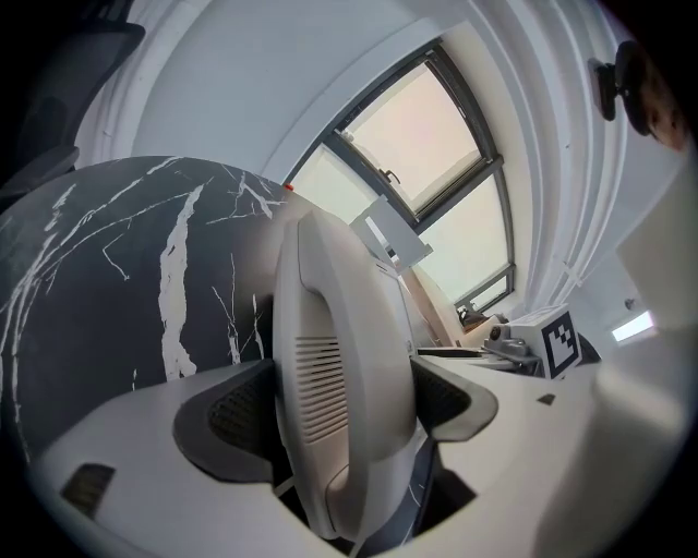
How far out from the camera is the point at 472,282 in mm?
1805

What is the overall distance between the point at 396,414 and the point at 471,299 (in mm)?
2555

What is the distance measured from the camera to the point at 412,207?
44.08 inches

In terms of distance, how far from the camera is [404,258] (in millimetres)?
545

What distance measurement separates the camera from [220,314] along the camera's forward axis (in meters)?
0.101

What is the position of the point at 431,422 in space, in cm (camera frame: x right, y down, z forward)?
(5.1, 8.6, 7.2)

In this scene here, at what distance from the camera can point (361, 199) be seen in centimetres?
102.5

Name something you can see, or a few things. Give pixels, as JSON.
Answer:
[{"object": "handset", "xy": [338, 371]}]

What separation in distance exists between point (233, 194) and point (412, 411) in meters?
0.294

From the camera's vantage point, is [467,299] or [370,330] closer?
[370,330]

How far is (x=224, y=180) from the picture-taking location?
18.9cm

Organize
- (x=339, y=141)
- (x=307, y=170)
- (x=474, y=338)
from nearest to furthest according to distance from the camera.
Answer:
(x=474, y=338) → (x=339, y=141) → (x=307, y=170)

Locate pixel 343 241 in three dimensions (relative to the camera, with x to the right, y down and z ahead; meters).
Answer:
(-0.001, -0.023, 0.103)

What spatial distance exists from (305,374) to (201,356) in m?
0.066

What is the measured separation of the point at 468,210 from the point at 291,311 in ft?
5.137

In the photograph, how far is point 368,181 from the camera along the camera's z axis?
91.7cm

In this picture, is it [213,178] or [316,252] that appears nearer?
[316,252]

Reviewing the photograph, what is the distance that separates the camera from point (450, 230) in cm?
122.8
